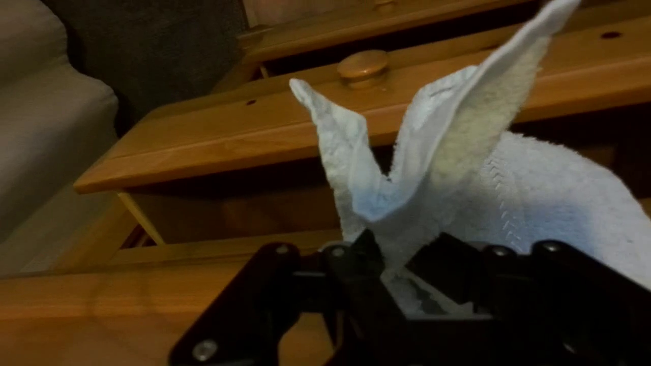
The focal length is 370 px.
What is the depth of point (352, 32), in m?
0.631
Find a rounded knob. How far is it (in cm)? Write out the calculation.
Pixel: (362, 66)
Endpoints: (339, 75), (387, 64)
Apparent size = sqrt((387 - 339)^2 + (75 - 64)^2) = 49 px
Real size ≈ 3.9 cm
Depth = focal length * real size / apparent size = 370 * 3.9 / 49 = 29.4 cm
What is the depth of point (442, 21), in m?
0.602
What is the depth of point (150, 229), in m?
0.382
